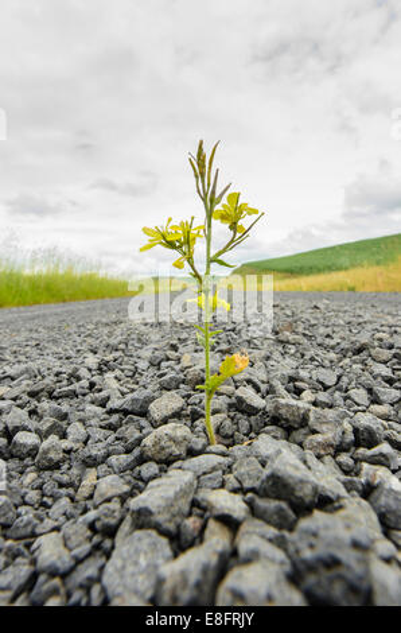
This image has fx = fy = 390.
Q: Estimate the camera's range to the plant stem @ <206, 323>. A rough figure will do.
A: 16 cm
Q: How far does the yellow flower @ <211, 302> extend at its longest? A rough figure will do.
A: 2 cm
